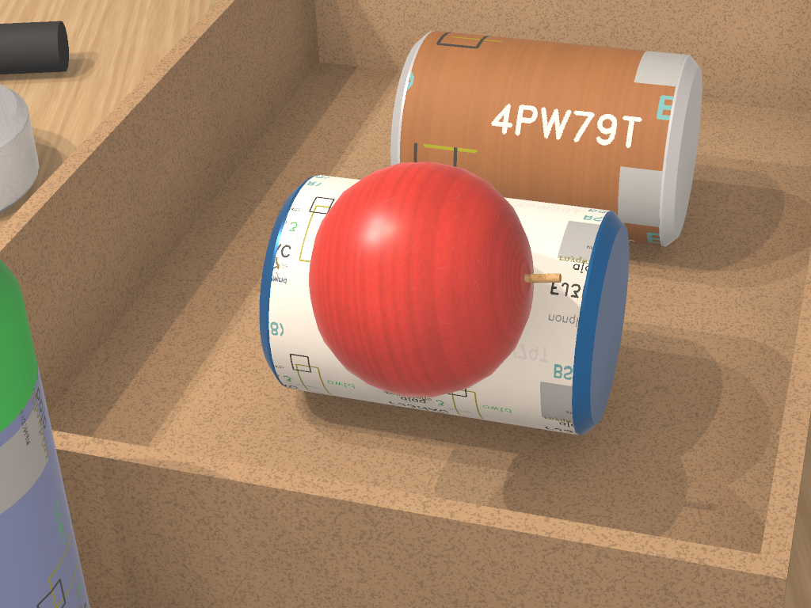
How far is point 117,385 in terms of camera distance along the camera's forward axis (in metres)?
0.55

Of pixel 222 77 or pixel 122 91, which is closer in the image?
pixel 222 77

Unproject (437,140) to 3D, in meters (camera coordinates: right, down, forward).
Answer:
(0.012, -0.062, 0.590)

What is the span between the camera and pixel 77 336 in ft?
1.82

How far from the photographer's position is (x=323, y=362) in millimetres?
507

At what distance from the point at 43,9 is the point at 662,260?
397 millimetres

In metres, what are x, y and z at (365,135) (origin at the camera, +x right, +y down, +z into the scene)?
(-0.018, -0.075, 0.699)

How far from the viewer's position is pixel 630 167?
572 millimetres

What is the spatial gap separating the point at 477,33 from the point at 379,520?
0.38 metres

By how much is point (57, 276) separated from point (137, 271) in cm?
6.3

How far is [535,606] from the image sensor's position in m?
0.40

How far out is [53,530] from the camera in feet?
1.24

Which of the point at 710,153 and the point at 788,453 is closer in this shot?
the point at 788,453

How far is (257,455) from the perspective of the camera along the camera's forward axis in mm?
520

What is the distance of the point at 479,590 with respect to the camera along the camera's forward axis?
397 mm

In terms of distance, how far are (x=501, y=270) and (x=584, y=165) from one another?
0.16 meters

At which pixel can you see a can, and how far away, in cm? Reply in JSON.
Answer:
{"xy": [557, 123], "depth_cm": 57.7}
